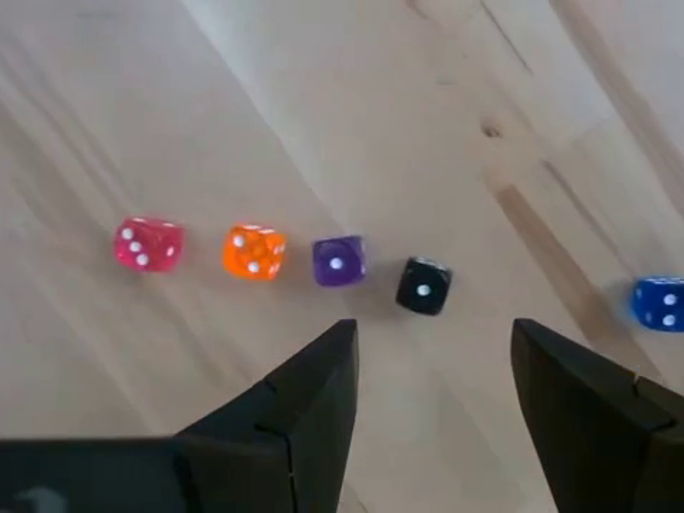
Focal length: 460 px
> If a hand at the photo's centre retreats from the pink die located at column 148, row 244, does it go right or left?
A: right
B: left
A: right
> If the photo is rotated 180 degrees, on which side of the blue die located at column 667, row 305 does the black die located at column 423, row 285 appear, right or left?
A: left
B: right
B: right
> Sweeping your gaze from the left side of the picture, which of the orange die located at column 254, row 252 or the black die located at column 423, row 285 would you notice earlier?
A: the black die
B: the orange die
B: the orange die
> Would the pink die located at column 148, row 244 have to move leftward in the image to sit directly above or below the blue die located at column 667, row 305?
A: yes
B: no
B: no
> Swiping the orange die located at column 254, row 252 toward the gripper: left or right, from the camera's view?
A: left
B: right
B: right
